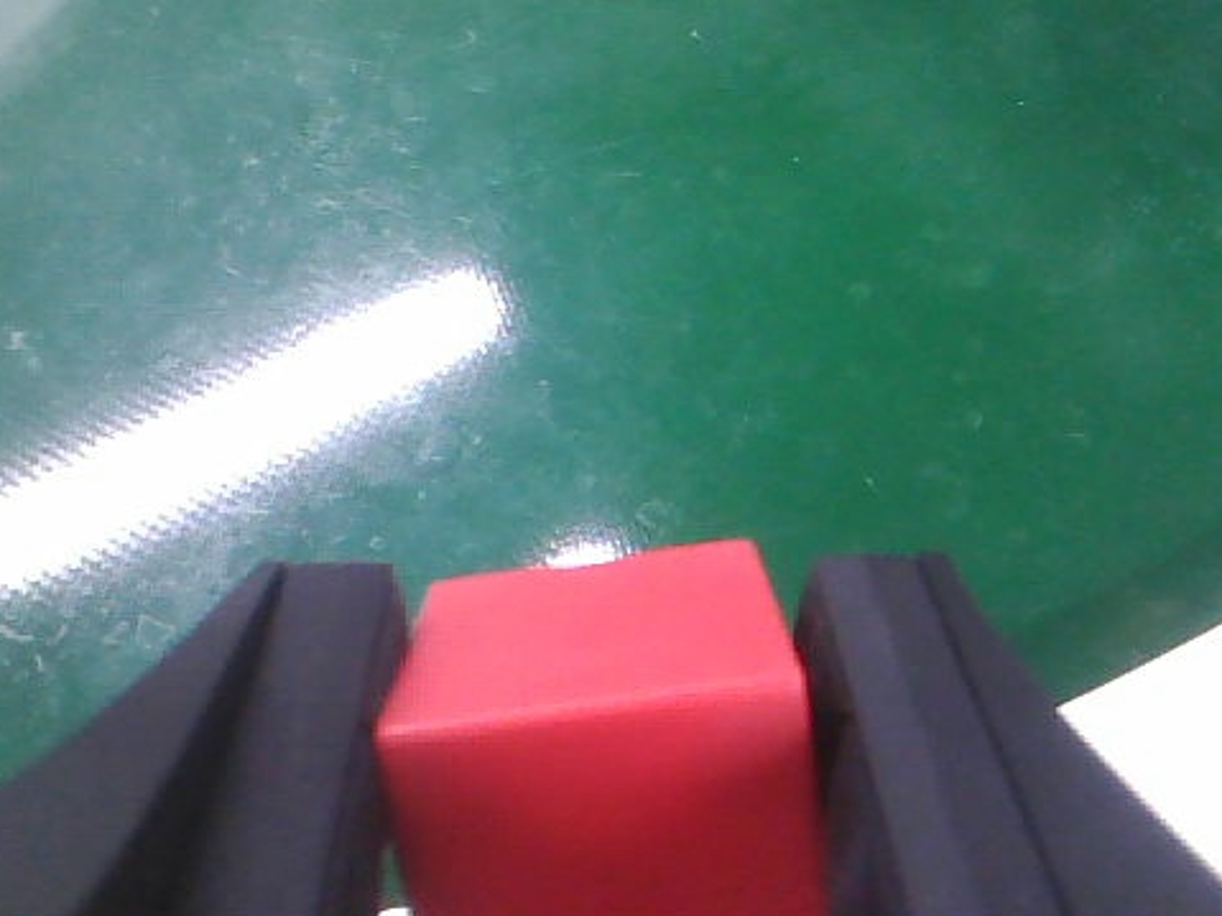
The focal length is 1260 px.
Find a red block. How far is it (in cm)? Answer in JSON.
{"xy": [598, 725], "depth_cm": 9.9}
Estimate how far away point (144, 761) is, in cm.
8.2
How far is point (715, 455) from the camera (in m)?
0.43
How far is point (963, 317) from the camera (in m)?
0.46
